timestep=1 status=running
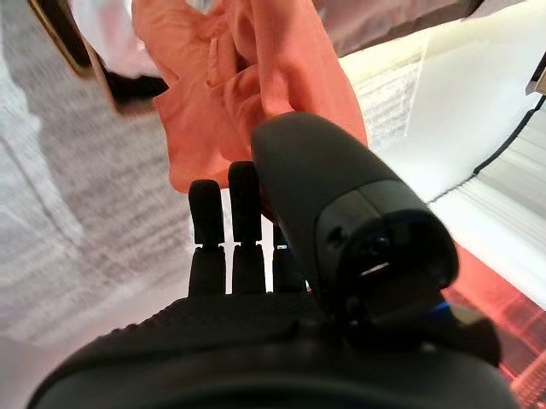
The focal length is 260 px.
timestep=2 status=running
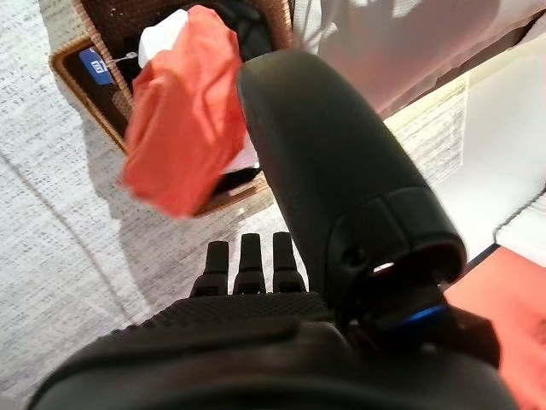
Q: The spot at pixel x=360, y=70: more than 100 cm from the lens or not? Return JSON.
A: {"estimate": false}
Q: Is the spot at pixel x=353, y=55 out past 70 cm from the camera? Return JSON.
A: {"estimate": false}
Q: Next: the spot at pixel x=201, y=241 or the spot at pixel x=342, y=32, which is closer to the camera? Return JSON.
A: {"estimate": "spot at pixel x=342, y=32"}
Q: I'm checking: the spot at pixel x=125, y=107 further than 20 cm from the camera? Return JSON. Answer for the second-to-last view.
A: {"estimate": true}
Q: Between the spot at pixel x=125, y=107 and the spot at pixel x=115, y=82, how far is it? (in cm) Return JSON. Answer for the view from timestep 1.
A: {"estimate_cm": 4.0}
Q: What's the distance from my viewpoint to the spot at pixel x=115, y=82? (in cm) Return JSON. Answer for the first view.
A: {"estimate_cm": 41.7}
